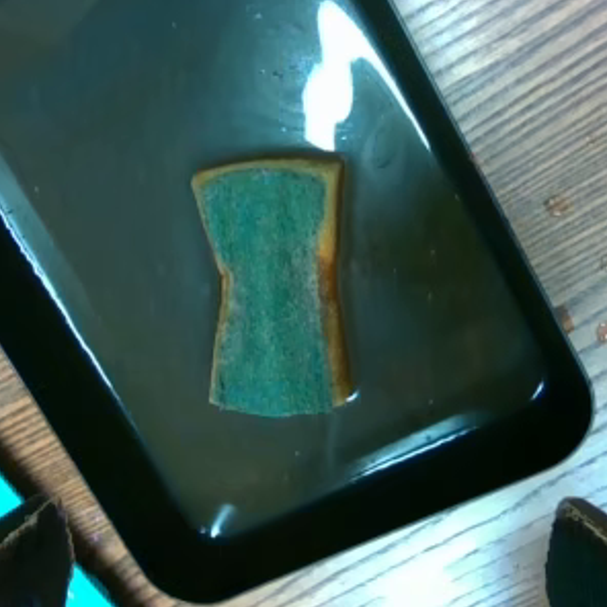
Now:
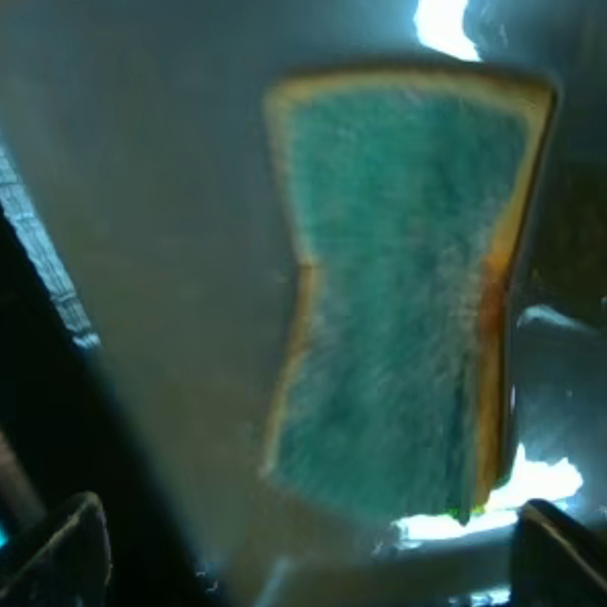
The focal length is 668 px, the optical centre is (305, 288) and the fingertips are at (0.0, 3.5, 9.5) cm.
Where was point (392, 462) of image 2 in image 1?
[281, 377]
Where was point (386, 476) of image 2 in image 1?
[279, 387]
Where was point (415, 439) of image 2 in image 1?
[293, 362]
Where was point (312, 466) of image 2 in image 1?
[237, 390]
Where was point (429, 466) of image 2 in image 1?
[304, 377]
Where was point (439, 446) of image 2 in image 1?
[308, 364]
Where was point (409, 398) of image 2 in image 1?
[286, 337]
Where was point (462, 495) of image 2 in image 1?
[324, 392]
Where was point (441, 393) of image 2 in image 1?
[305, 333]
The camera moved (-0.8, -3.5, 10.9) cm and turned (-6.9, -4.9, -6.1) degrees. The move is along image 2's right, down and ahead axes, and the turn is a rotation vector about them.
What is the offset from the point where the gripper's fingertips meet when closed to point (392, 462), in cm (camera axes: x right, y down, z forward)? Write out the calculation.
Same point in image 1: (281, 377)
Lens distortion: small
Without the rotation = (281, 377) rotated by (6.9, 4.9, 6.1) degrees = (333, 296)
Shift in y = 296 - 462 = -166 px
Pixels from centre = 296 - 288 = 8 px
Depth = (focal length * move down - pixels from centre * move ahead) / shift = (668 * (-3.5) - 8 * 10.9) / (-166) = (-2338 - 87.2) / (-166) = -2425.2 / (-166) = 14.6 cm
Right of the camera = (x - centre x) * depth / focal length = (392 - 305) * 14.6 / 668 = 1.9 cm
Down from the camera = (y - centre y) * depth / focal length = (462 - 288) * 14.6 / 668 = 3.8 cm
Offset = (right, down, depth) - fingertips = (1.9, 3.8, 14.6) - (0.0, 3.5, 9.5) = (1.9, 0.3, 5.1) cm
Between the fingers? no
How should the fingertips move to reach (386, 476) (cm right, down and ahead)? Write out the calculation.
Same point in image 1: (279, 387)
Lens distortion: small
Without the rotation = (279, 387) rotated by (6.9, 4.9, 6.1) degrees = (330, 306)
Shift in y = 306 - 476 = -170 px
Pixels from centre = 306 - 288 = 18 px
Depth = (focal length * move down - pixels from centre * move ahead) / shift = (668 * (-3.5) - 18 * 10.9) / (-170) = (-2338 - 196.2) / (-170) = -2534.2 / (-170) = 14.9 cm
Right of the camera = (x - centre x) * depth / focal length = (386 - 305) * 14.9 / 668 = 1.8 cm
Down from the camera = (y - centre y) * depth / focal length = (476 - 288) * 14.9 / 668 = 4.2 cm
Offset = (right, down, depth) - fingertips = (1.8, 4.2, 14.9) - (0.0, 3.5, 9.5) = (1.8, 0.7, 5.4) cm
Between the fingers? no
